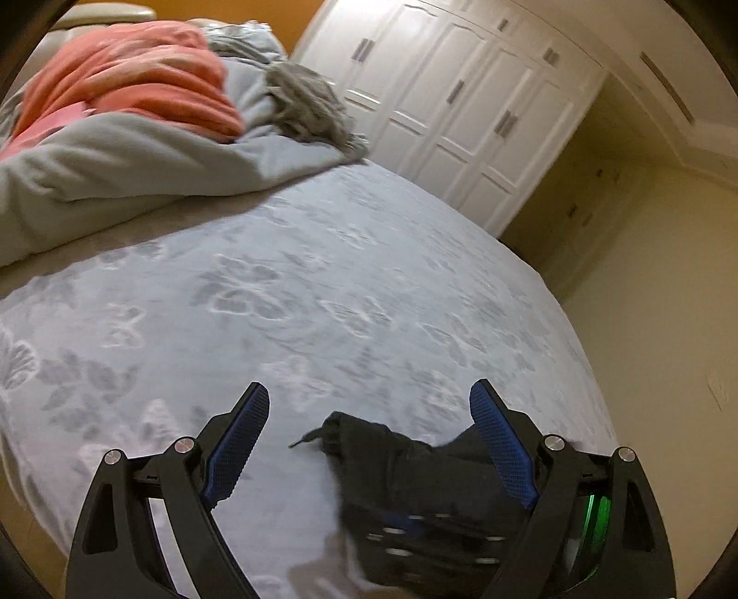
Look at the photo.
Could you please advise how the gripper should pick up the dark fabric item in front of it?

Please pinch a raised fold of the fabric gently between the fingers and lift it slowly, taking care not to catch the bed cover beneath.

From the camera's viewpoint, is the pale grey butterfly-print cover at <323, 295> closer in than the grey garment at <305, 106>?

yes

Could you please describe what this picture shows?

A two-fingered gripper is held over a dark garment at the edge of a bed with a pale patterned cover, with bunched-up bedding and fabric further back and white wardrobes behind.

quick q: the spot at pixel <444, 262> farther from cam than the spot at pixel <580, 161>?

no

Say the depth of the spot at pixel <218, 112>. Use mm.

That's 456 mm.

